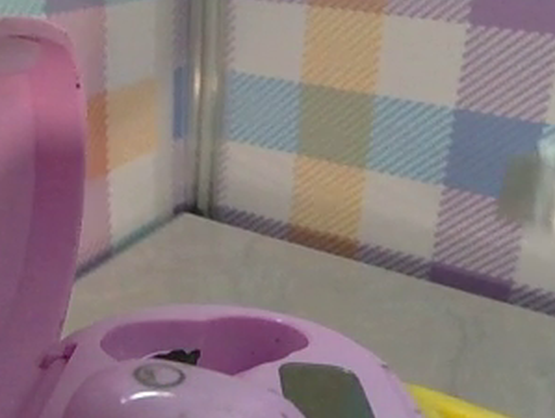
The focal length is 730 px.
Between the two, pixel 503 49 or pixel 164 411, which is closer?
pixel 164 411

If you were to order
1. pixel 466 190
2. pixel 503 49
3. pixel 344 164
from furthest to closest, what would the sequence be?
pixel 344 164 > pixel 466 190 > pixel 503 49

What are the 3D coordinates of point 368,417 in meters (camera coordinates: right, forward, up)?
(0.008, 0.070, -0.019)

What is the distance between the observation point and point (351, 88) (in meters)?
0.82

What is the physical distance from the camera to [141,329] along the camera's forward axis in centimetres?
9.0

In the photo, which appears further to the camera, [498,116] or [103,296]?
[498,116]

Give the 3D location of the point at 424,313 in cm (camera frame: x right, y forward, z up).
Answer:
(13.7, 70.9, -9.7)

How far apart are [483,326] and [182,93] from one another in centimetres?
42.6

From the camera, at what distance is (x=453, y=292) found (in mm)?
749

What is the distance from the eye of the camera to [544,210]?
21.3cm

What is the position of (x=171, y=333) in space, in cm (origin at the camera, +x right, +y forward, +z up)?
(-1.3, 9.2, -1.5)

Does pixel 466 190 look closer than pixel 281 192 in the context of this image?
Yes

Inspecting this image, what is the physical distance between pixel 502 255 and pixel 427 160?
128 millimetres

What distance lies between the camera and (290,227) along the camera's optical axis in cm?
91.4

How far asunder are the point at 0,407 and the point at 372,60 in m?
0.76

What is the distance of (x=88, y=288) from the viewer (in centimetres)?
69.6

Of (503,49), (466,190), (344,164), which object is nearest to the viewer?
(503,49)

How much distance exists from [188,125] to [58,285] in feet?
2.66

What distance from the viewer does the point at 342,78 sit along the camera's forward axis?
0.82 meters

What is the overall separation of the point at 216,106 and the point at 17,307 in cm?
80.9

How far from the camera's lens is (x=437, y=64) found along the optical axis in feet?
2.53

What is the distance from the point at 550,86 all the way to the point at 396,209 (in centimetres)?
21.2

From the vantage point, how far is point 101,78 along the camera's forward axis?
718 mm
